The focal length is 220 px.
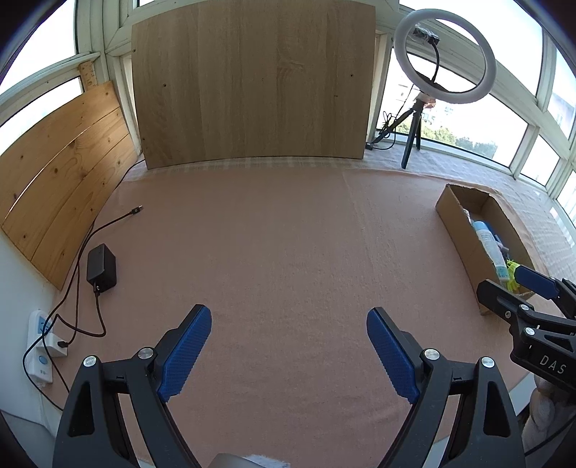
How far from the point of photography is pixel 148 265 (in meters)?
0.294

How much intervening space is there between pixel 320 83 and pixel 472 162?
0.696 m

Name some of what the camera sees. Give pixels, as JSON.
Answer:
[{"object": "black cable", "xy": [108, 225]}]

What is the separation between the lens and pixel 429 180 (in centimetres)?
46.9

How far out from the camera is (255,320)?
254 millimetres

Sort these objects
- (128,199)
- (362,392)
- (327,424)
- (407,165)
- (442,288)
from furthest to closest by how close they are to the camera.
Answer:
(407,165) > (128,199) > (442,288) > (362,392) > (327,424)

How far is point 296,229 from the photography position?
1.138 feet

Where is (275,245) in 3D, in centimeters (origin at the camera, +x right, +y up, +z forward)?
(-2.1, 0.0, 32.5)

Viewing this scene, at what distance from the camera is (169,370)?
64mm

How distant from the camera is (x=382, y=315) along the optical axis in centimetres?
9.8

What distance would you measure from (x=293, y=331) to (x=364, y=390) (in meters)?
0.111

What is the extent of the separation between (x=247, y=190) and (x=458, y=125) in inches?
31.44

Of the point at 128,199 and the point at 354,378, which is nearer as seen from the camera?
the point at 354,378

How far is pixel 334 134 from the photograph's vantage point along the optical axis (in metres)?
0.459

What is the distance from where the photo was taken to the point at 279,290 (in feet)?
0.919

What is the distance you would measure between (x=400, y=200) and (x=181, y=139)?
508 millimetres

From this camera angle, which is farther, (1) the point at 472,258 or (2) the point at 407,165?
(2) the point at 407,165

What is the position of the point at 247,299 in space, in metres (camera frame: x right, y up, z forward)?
(-0.053, -0.068, 0.270)
